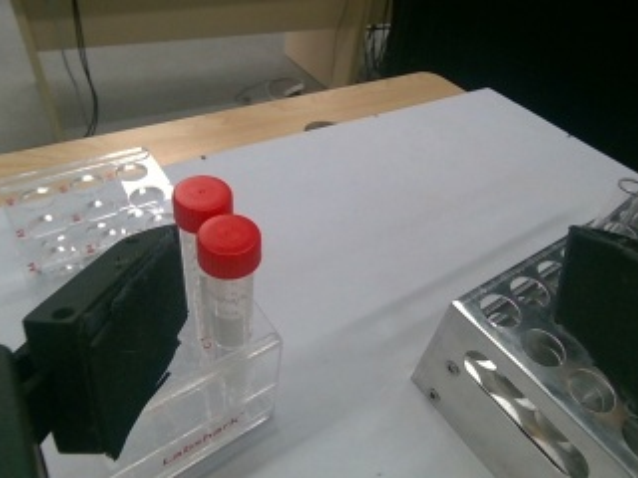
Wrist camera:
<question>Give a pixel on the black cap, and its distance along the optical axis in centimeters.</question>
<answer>Black cap not visible.</answer>
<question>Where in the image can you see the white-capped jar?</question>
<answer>No white-capped jar visible.</answer>
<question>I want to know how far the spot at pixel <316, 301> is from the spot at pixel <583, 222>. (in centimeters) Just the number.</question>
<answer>26.3</answer>
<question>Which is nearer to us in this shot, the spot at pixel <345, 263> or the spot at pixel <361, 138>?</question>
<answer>spot at pixel <345, 263></answer>
